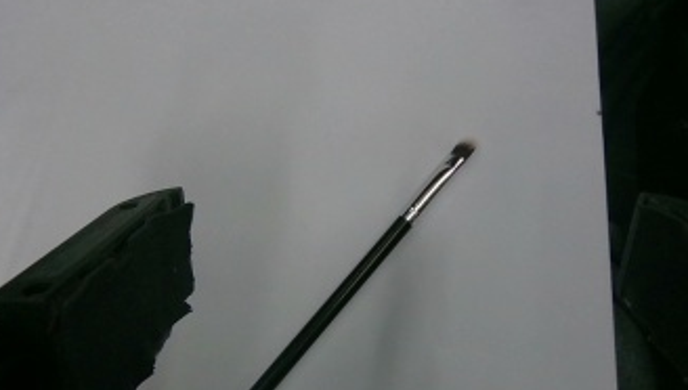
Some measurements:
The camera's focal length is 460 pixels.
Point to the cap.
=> I can't spot any cap.
Give the pixel coordinates of the brush.
=> (359,279)
